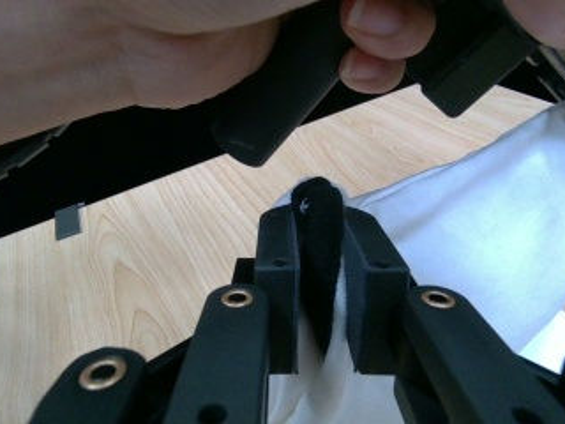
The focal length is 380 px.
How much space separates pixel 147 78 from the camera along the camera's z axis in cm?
8.8

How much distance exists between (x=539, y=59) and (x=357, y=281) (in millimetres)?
113

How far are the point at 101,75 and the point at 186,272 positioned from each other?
0.714 ft

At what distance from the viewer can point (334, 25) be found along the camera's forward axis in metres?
0.107

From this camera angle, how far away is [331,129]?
43.4cm

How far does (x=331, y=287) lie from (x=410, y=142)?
0.341 metres

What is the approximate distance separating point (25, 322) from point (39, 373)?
0.165ft

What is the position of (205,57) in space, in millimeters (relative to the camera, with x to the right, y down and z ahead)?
(-18, -36, 90)

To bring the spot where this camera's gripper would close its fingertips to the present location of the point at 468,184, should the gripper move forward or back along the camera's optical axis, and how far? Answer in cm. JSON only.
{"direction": "forward", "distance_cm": 2.0}

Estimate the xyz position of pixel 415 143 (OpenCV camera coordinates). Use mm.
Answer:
(137, -70, 394)

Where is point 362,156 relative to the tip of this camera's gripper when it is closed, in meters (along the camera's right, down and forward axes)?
(0.073, -0.064, 0.272)

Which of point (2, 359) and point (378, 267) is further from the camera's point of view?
point (2, 359)

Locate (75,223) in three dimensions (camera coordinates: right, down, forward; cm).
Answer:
(-19.1, 1.1, 34.8)

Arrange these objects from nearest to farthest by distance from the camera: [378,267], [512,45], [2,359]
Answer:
1. [378,267]
2. [512,45]
3. [2,359]

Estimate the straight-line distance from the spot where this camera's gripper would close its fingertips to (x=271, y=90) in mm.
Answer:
48

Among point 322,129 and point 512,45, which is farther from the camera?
point 322,129

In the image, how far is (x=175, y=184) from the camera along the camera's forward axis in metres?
0.380

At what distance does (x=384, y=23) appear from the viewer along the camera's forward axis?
100 mm

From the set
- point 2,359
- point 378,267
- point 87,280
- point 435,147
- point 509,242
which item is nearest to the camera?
point 378,267

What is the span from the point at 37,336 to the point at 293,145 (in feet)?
0.936

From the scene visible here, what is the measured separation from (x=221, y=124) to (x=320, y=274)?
0.066 metres

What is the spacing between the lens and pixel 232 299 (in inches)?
2.90

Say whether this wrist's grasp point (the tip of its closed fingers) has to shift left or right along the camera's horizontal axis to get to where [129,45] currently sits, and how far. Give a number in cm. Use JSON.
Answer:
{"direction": "left", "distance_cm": 4.0}

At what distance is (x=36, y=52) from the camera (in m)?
0.079

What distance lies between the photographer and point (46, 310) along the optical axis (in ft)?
0.897

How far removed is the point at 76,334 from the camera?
25.3 centimetres

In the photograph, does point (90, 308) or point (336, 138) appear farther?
point (336, 138)
